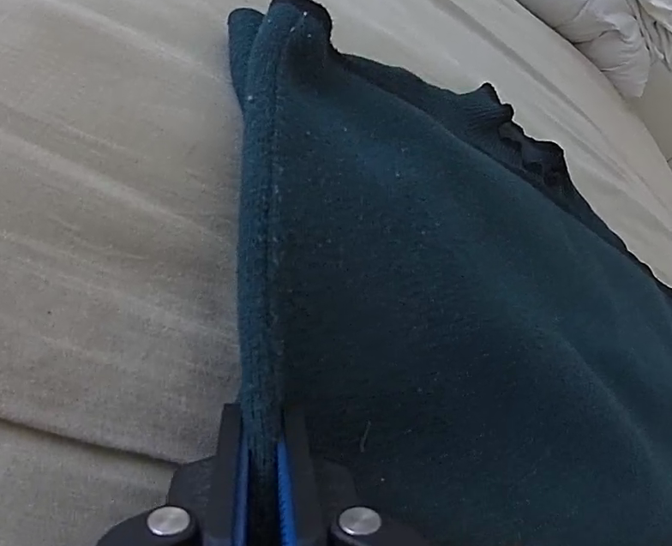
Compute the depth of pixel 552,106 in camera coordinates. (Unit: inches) Looks like 24.3in.
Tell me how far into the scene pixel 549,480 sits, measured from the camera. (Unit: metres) It's roughly 0.192m from the lens.
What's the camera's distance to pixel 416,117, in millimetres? 265mm or so.
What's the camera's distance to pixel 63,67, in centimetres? Maybe 15.7cm.
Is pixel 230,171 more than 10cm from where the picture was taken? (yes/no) Yes.
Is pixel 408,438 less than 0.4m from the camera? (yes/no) Yes.
